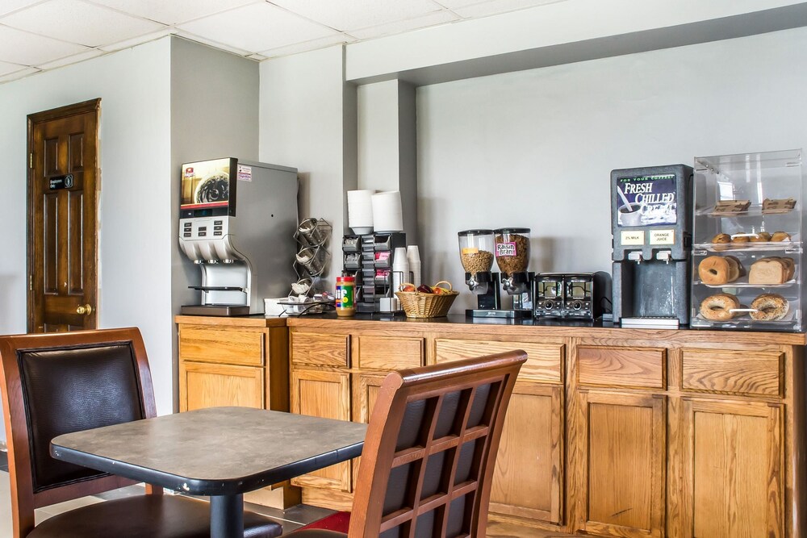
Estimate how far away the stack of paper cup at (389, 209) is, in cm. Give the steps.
Endpoints: (387, 191), (387, 232)
Physical size ≈ 23.8 cm
Size in pixels = 232 - 191 = 41 px
Focal length ≈ 740 px
Depth = focal length · physical size / size in pixels = 740 · 23.8 / 41 = 429.6 cm
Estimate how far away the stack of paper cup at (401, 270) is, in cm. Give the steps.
Endpoints: (399, 247), (399, 291)
Physical size ≈ 24.8 cm
Size in pixels = 291 - 247 = 44 px
Depth = focal length · physical size / size in pixels = 740 · 24.8 / 44 = 417.1 cm
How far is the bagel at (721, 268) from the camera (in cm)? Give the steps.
Endpoints: (697, 268), (740, 268)
Physical size ≈ 17.9 cm
Size in pixels = 740 - 697 = 43 px
Depth = focal length · physical size / size in pixels = 740 · 17.9 / 43 = 308.0 cm
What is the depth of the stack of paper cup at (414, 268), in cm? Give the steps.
Endpoints: (412, 245), (417, 286)
Physical size ≈ 24.2 cm
Size in pixels = √((417 - 412)² + (286 - 245)²) = 41 px
Depth = focal length · physical size / size in pixels = 740 · 24.2 / 41 = 436.8 cm
